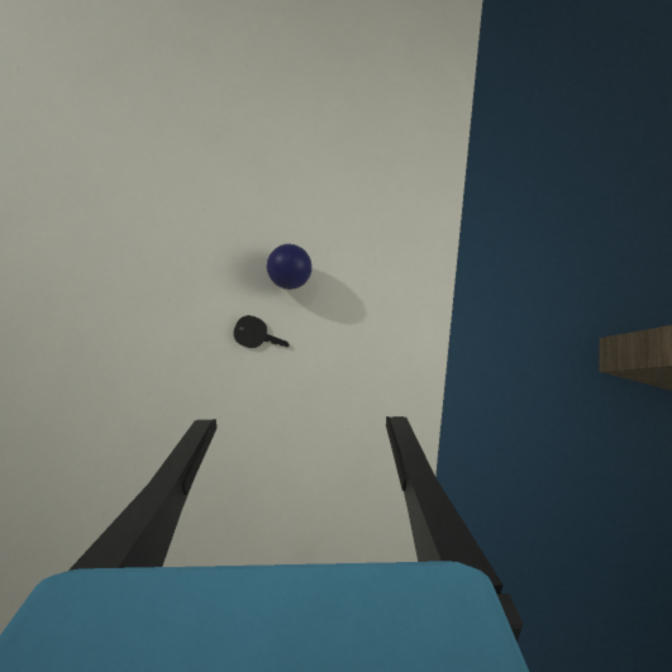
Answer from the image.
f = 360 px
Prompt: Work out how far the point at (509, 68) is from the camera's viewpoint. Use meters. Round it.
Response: 1.39

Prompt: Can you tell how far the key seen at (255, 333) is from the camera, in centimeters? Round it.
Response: 31

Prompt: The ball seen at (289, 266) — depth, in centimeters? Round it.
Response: 30

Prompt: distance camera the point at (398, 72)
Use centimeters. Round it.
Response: 42

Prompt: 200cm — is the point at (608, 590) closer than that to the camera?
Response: Yes.

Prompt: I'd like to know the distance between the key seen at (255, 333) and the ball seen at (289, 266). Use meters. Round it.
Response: 0.07

